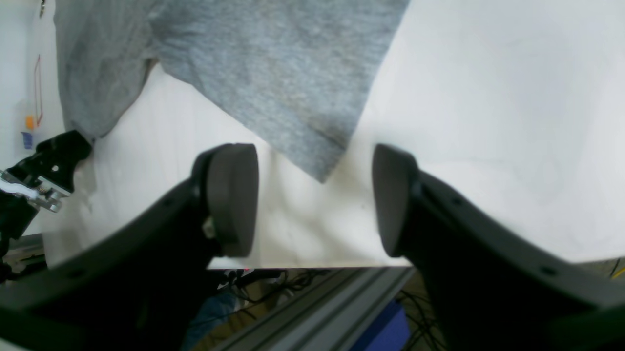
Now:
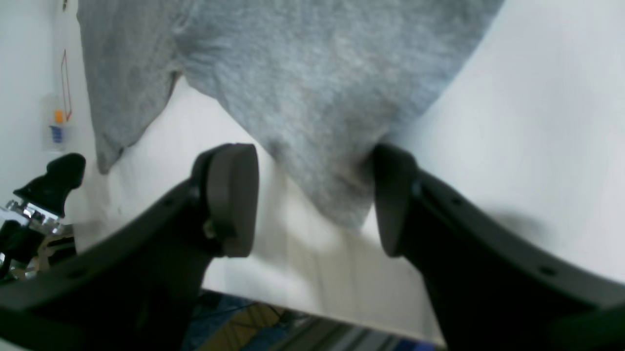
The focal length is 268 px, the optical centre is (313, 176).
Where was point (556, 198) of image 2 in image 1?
[469, 129]
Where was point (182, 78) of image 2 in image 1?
[157, 65]
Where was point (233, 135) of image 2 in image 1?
[207, 114]
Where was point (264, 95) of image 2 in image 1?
[235, 72]
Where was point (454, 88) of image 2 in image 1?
[389, 49]
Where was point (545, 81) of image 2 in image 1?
[454, 35]
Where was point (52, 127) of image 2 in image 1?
[23, 134]
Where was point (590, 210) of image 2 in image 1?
[493, 135]
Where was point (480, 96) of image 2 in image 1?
[409, 53]
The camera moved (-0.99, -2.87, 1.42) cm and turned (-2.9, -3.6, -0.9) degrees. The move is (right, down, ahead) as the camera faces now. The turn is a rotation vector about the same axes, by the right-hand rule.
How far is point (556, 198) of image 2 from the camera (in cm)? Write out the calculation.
Match in image 1: (469, 129)
Lens distortion: small
Without the rotation = (469, 129) rotated by (2.9, 3.6, 0.9) degrees = (495, 115)
Shift in y = 115 − 198 = -83 px
Pixels from centre = 115 − 176 = -61 px
Depth = (focal length × move down − pixels from centre × move ahead) / shift = (268 × (-2.87) − (-61) × 1.42) / (-83) = (-769.16 − (-86.62)) / (-83) = -682.54 / (-83) = 8.2 cm
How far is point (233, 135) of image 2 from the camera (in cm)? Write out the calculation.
Match in image 1: (207, 114)
Lens distortion: small
Without the rotation = (207, 114) rotated by (2.9, 3.6, 0.9) degrees = (226, 100)
Shift in y = 100 − 135 = -35 px
Pixels from centre = 100 − 176 = -76 px
Depth = (focal length × move down − pixels from centre × move ahead) / shift = (268 × (-2.87) − (-76) × 1.42) / (-35) = (-769.16 − (-107.92)) / (-35) = -661.24 / (-35) = 18.9 cm
